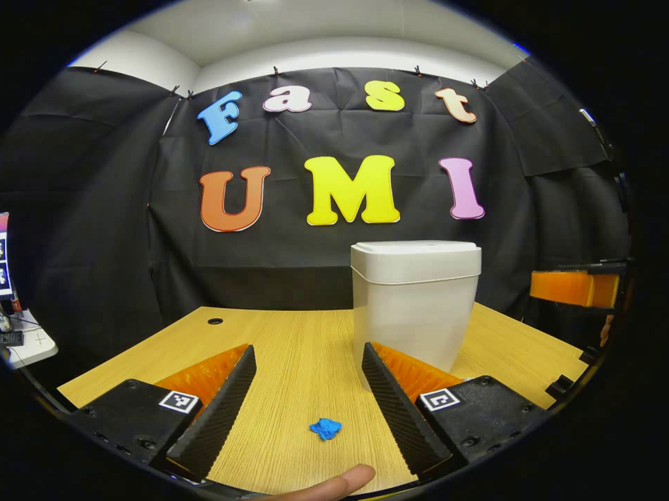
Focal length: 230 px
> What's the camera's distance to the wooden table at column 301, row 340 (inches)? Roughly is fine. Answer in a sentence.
From where the picture was taken, the wooden table at column 301, row 340 is about 20 in away.
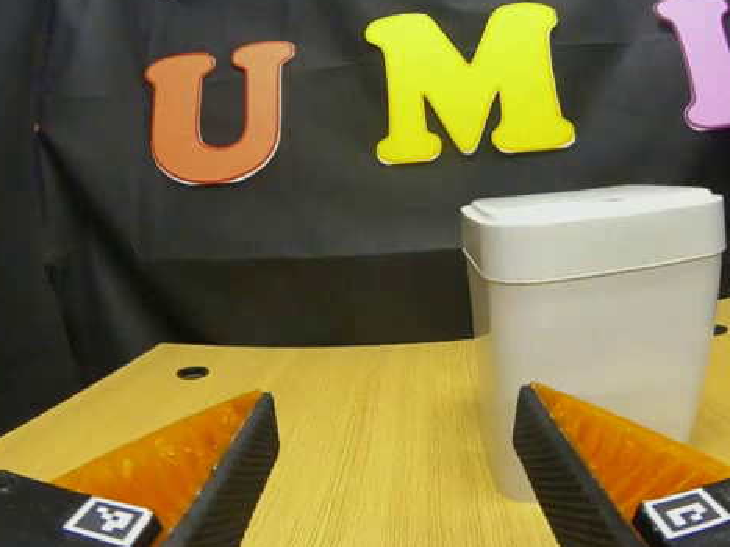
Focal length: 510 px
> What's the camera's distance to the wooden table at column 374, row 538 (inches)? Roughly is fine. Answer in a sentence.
From where the picture was taken, the wooden table at column 374, row 538 is about 14 in away.
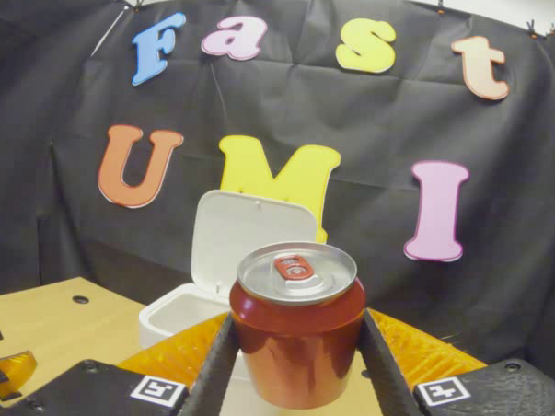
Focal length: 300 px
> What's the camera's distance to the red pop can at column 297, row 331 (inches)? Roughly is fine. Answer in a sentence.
From where the picture was taken, the red pop can at column 297, row 331 is about 4 in away.
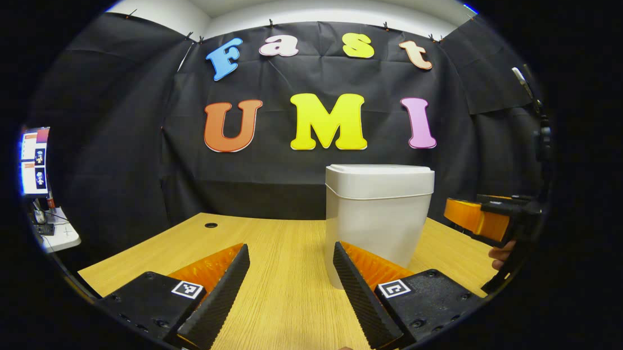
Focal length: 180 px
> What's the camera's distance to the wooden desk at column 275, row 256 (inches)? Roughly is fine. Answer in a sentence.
From where the picture was taken, the wooden desk at column 275, row 256 is about 17 in away.
